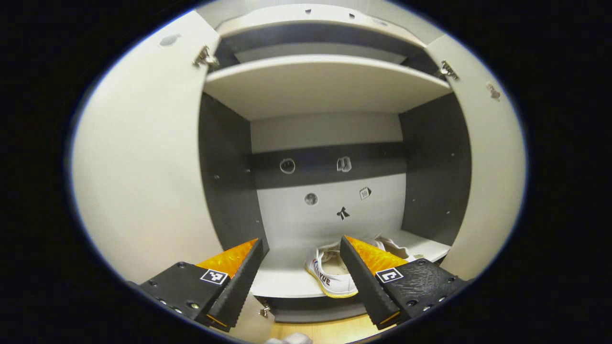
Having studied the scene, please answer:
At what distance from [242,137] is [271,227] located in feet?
1.015

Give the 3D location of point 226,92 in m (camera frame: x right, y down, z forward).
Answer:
(-0.138, -0.160, 0.207)

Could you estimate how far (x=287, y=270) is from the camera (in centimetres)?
30.9

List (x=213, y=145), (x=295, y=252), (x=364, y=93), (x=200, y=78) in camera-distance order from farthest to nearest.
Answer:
(x=295, y=252) > (x=364, y=93) > (x=213, y=145) > (x=200, y=78)

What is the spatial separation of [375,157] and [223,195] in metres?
0.419

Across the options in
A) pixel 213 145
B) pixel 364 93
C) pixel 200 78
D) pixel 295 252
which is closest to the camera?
pixel 200 78

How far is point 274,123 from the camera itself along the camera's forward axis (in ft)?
1.343

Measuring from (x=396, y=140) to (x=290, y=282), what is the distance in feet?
1.779

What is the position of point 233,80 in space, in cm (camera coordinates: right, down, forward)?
(-11.0, -16.1, 17.3)

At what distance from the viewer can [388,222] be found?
0.457 m

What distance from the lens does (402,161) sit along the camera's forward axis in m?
0.435

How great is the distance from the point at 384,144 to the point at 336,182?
208 mm

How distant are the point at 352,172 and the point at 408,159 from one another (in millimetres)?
201

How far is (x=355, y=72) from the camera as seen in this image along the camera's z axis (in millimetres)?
184

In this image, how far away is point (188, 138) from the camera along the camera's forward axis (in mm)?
134

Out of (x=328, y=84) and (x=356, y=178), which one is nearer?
(x=328, y=84)

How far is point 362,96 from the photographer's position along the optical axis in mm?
284

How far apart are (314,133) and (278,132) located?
103 mm

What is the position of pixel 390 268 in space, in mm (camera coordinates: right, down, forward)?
(60, 76, 74)

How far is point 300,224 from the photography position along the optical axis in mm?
440

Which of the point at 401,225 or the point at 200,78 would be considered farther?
the point at 401,225

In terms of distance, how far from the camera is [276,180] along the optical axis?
1.393 feet

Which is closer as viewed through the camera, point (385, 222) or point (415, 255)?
point (415, 255)
